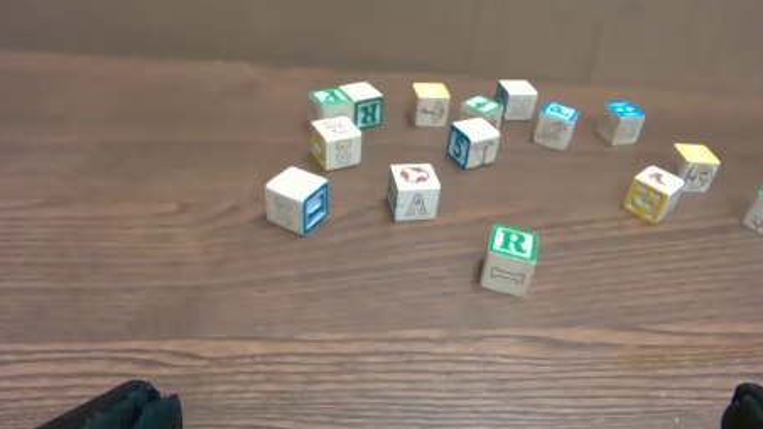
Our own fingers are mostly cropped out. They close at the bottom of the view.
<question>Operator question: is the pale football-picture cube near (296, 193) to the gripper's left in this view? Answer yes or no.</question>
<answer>yes</answer>
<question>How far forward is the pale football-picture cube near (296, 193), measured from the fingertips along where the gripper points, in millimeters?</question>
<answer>about 255mm</answer>
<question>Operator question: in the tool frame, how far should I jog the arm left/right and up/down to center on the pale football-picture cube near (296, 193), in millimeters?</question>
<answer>87mm left, then 68mm down</answer>
